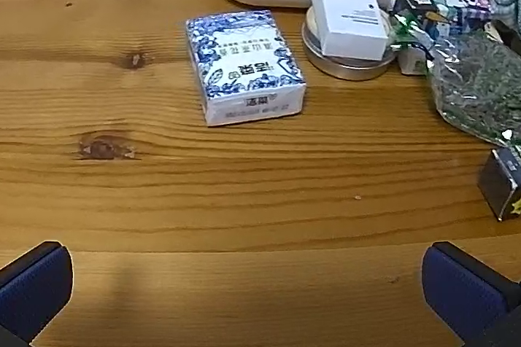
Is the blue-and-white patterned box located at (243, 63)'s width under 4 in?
yes
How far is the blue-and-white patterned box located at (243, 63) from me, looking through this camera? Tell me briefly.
Depth: 10.2 in.
